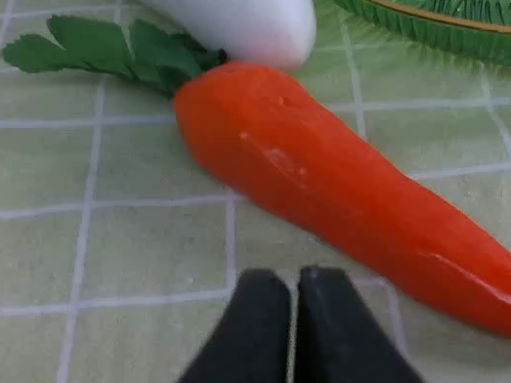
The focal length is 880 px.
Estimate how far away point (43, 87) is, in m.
0.342
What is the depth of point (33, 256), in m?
0.282
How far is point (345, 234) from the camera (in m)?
0.263
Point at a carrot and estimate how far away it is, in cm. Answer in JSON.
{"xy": [267, 140], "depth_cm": 27.1}
